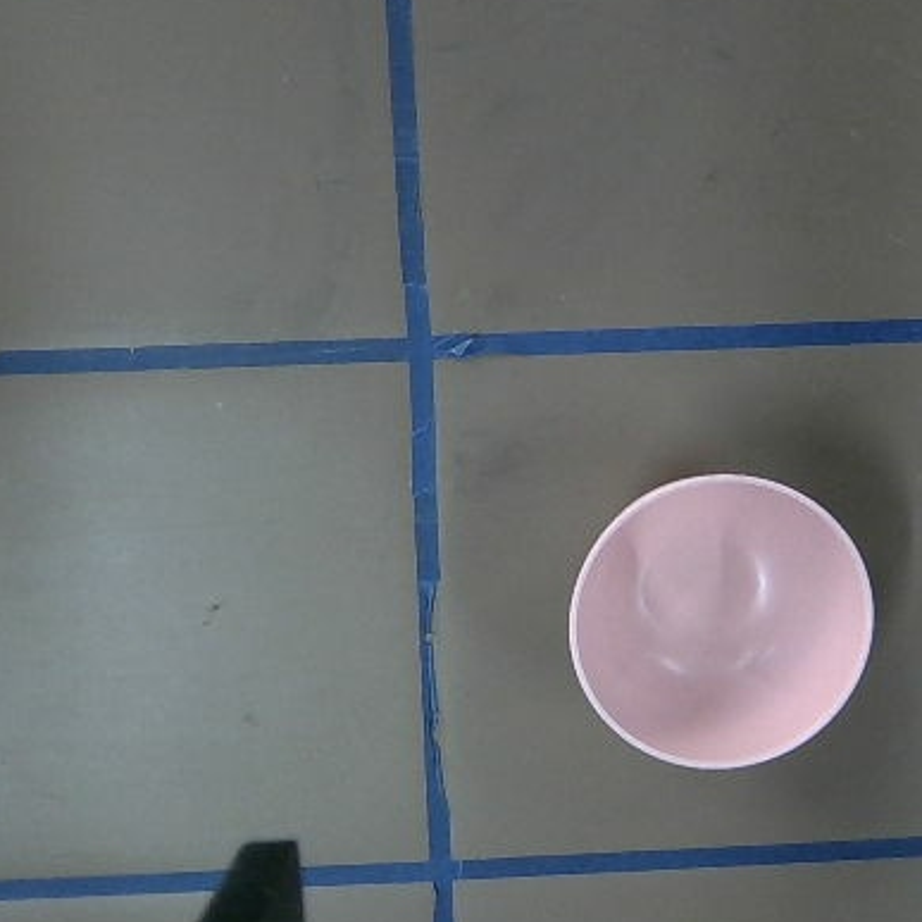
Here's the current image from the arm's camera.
(1) Tell me the gap between the fingertips and the bowl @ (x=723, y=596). Answer in a sentence.
Solution: The gap is 32.8 cm.
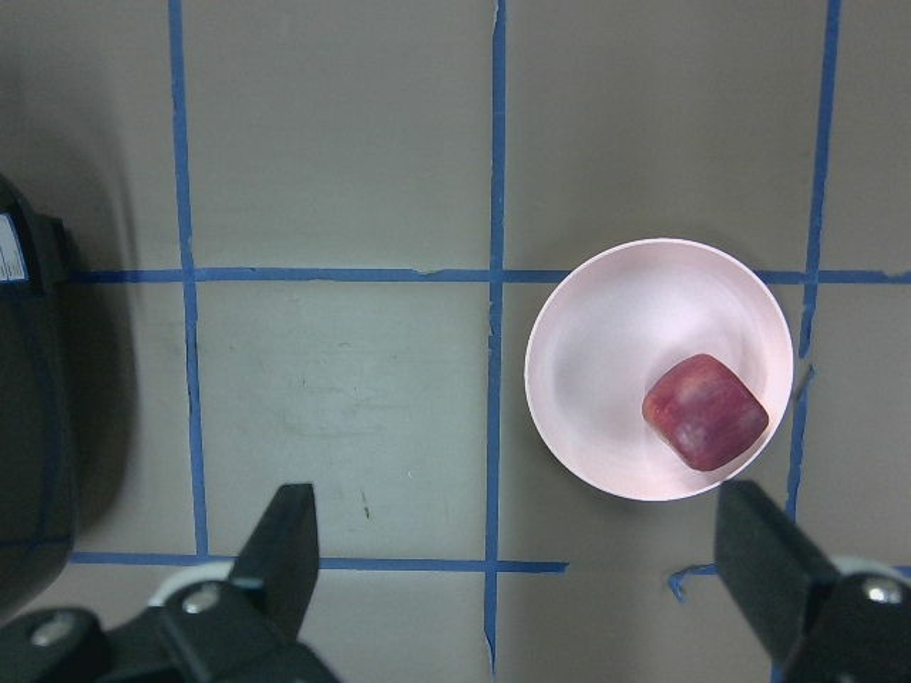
(2) Tell me the gap between the fingertips and the bowl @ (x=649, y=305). Answer in a sentence.
Solution: The gap is 37.6 cm.
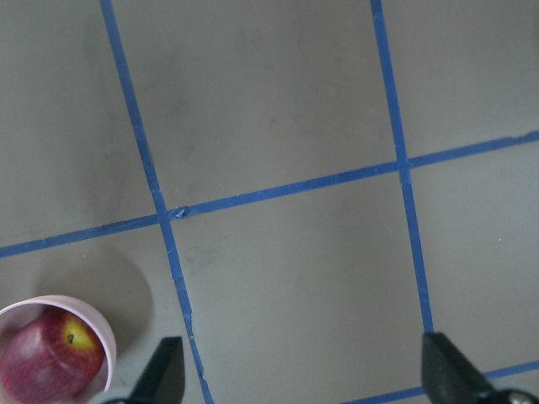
(3) Tell me the gap between the fingertips and the bowl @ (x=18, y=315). Answer in a sentence.
Solution: The gap is 31.4 cm.
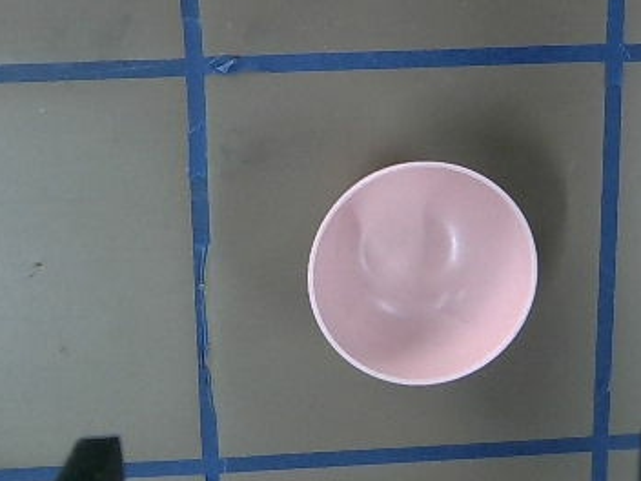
(4) Tell me the gap between the fingertips and the bowl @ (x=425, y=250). Answer in a sentence.
Solution: The gap is 33.0 cm.
